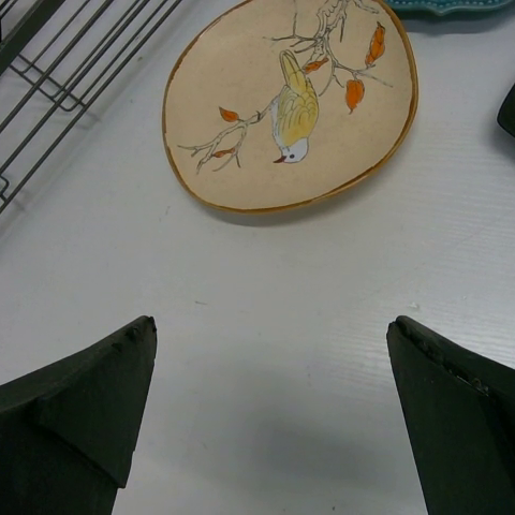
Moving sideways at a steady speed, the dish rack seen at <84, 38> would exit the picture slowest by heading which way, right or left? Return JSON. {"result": "right"}
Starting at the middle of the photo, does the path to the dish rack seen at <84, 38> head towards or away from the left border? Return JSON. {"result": "towards"}
